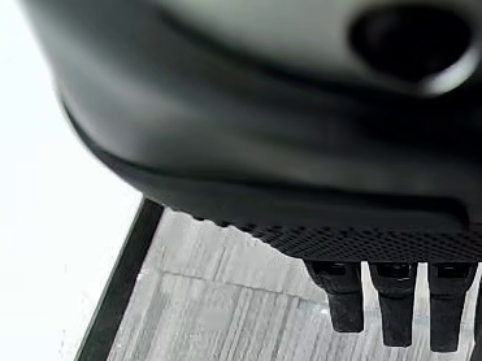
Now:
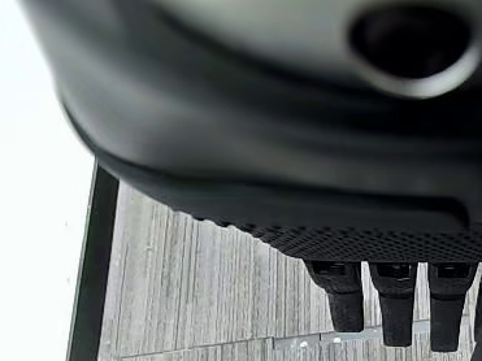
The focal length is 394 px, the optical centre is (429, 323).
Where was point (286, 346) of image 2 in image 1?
[309, 308]
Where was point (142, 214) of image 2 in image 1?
hidden
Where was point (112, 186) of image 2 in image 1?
hidden
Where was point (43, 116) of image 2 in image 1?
hidden
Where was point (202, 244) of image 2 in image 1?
hidden
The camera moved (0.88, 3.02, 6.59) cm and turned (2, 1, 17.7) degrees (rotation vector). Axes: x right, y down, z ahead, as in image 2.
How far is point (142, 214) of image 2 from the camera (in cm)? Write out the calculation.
Same point in image 1: hidden, so can't triangulate
Depth ≈ 73.7 cm
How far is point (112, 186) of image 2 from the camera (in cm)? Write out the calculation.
Same point in image 1: hidden, so can't triangulate
Depth ≈ 76.0 cm
